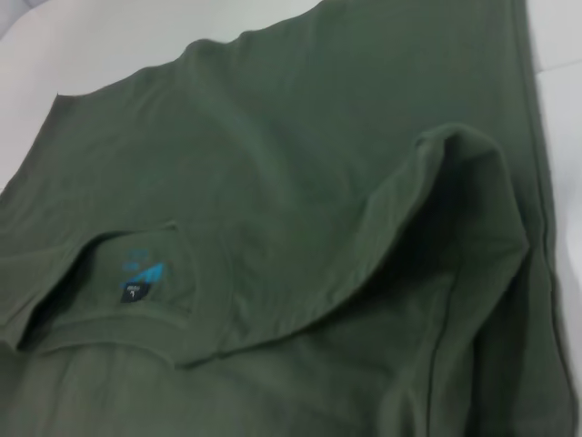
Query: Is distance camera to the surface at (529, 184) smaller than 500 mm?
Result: Yes.
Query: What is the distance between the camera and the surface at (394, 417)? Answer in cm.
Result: 23.3 cm.
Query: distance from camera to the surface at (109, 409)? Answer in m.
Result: 0.315 m.
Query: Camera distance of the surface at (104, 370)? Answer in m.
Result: 0.337 m.
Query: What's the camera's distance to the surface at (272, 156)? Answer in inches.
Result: 15.6 in.
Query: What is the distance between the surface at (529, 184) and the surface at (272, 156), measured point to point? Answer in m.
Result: 0.179 m.
